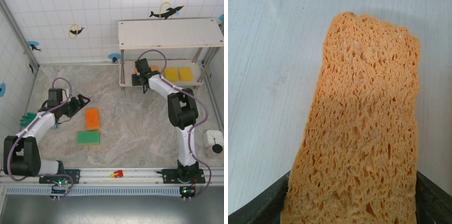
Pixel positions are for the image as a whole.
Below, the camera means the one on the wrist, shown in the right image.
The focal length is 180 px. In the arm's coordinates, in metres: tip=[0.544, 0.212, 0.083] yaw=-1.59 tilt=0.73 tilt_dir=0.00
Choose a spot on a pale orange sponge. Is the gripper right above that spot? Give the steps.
Pale orange sponge: at (366, 107)
Where the gripper would land: (353, 179)
Gap right in the picture ≈ 0.006 m
Gap up in the picture ≈ 0.032 m
Picture right, in the arm's axes = (cos(yaw), sin(yaw)) = (cos(-1.59), sin(-1.59)) = (-0.019, -1.000)
Picture up, in the arm's axes = (-sin(yaw), cos(yaw)) = (1.000, -0.019)
Move = gap right × picture right + gap up × picture up = 0.006 × (-0.019, -1.000) + 0.032 × (1.000, -0.019) = (0.032, -0.007) m
New position = tip + move = (0.544, 0.212) + (0.032, -0.007) = (0.576, 0.205) m
Distance to move = √(0.032² + (-0.007)²) = 0.033 m
Lined up (within 0.02 m)? 0.033 ≥ 0.02, so no
